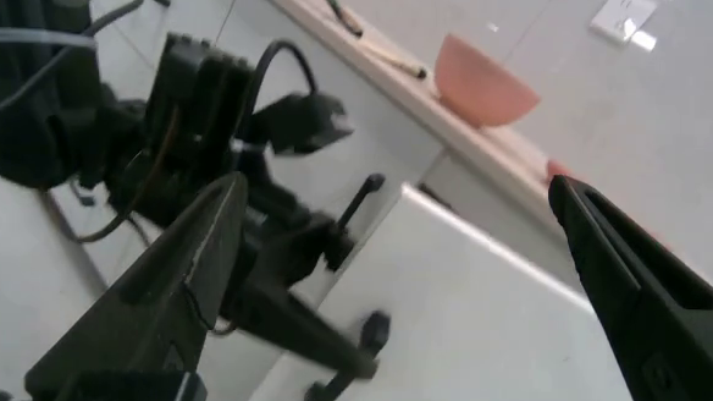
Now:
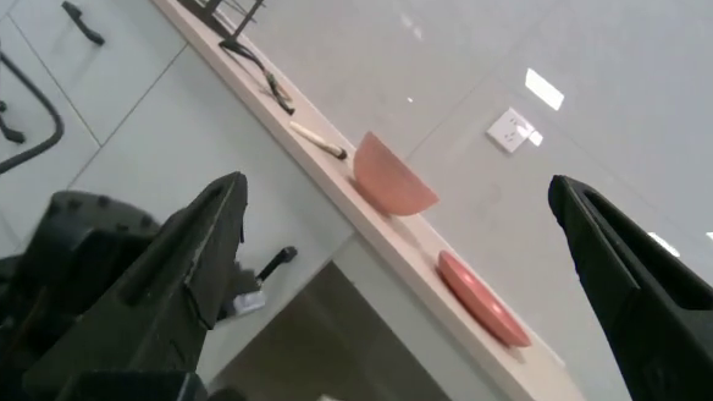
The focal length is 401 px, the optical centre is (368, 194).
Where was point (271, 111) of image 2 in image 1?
[341, 35]
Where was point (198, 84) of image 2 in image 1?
[261, 20]
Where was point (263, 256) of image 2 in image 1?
[348, 188]
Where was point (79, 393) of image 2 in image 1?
on the gripper
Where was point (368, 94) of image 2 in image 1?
[443, 10]
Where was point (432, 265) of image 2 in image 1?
[539, 177]
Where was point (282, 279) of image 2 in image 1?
[373, 210]
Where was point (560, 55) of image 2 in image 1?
out of view
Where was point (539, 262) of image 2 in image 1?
[669, 169]
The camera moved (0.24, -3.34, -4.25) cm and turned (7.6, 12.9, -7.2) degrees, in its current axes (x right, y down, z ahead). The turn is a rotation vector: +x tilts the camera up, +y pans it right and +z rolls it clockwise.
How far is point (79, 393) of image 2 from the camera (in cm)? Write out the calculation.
Same point in image 1: it moves with the camera, so can't triangulate
Estimated depth ≈ 5.9 cm
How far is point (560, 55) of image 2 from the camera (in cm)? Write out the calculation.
Same point in image 1: out of view, so can't triangulate
Estimated depth ≈ 93.6 cm
